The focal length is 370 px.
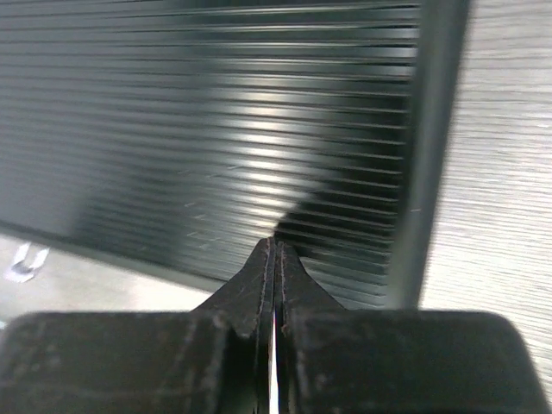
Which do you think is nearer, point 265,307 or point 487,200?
point 265,307

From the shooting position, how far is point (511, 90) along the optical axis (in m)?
0.154

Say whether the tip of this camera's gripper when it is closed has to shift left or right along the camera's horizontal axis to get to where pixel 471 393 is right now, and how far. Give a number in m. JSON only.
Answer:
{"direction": "right", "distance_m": 0.016}

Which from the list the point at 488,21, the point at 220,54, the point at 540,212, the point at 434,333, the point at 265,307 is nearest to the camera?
the point at 434,333

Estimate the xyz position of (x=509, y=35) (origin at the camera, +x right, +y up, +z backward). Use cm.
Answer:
(9.3, 6.9, -14.6)

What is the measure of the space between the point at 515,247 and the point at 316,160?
10.8 cm

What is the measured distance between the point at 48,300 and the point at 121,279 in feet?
0.437

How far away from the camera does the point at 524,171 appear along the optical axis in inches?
6.46

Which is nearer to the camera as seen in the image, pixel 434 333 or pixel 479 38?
pixel 434 333

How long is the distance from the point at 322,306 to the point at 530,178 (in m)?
0.138

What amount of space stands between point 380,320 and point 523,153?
0.165 metres

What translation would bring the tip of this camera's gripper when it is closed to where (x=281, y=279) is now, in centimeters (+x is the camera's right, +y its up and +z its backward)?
(0.2, -0.2, 4.9)

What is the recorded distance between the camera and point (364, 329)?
33mm

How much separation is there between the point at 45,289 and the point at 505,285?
1.354 ft

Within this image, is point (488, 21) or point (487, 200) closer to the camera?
point (488, 21)

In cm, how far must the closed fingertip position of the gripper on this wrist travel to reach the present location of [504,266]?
12.3

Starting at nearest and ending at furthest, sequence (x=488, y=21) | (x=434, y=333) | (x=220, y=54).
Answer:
(x=434, y=333) < (x=488, y=21) < (x=220, y=54)

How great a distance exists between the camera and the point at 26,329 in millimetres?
34

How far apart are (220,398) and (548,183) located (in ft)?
0.592

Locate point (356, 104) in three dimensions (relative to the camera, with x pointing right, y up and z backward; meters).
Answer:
(0.038, 0.048, -0.176)

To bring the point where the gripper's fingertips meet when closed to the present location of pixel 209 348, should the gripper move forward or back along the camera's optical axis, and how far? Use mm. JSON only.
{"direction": "back", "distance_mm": 115}

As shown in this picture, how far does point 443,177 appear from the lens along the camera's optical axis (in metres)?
0.180

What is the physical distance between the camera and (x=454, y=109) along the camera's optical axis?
166 mm

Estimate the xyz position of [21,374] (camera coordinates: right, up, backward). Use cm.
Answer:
(-2.1, -1.4, -3.1)

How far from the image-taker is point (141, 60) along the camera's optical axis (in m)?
0.218

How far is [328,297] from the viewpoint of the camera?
0.294ft

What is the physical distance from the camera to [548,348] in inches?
7.65
